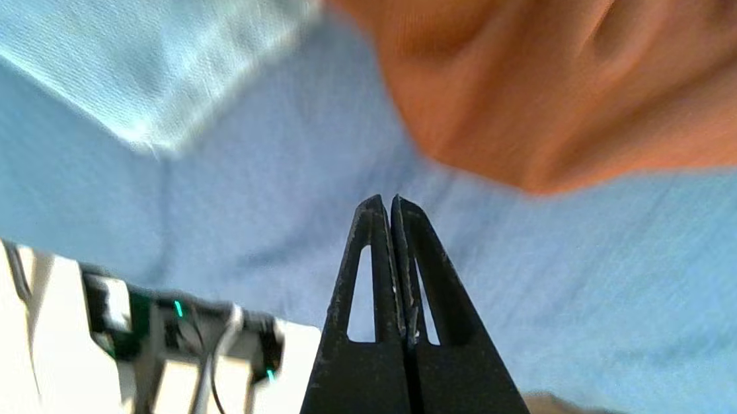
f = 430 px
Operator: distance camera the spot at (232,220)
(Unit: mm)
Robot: 189mm
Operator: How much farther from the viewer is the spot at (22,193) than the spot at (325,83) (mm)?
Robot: 37mm
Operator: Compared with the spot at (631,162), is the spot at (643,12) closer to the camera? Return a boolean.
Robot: true
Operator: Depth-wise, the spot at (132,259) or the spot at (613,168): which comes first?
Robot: the spot at (613,168)
